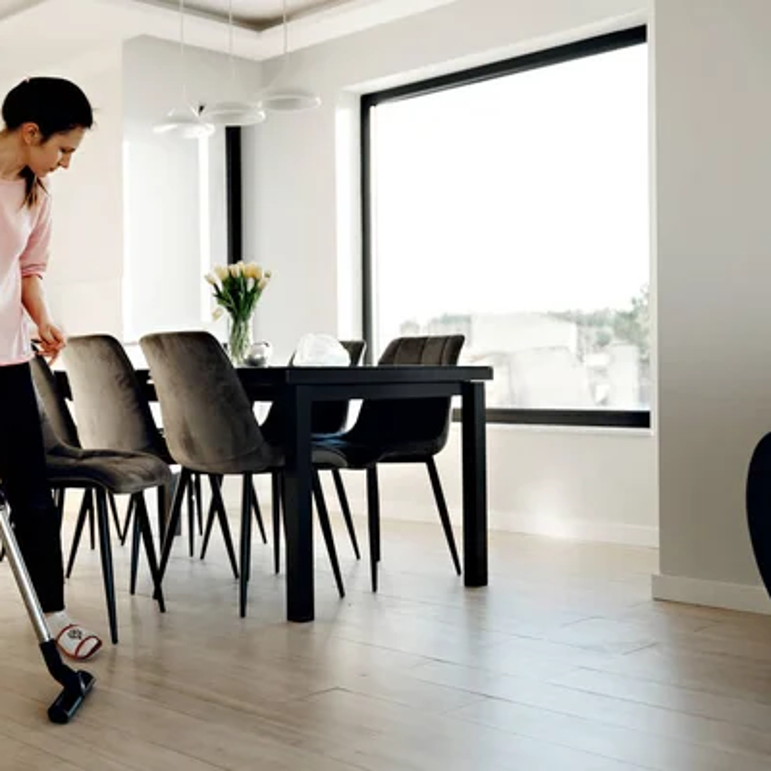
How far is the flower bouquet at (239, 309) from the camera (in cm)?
407.0
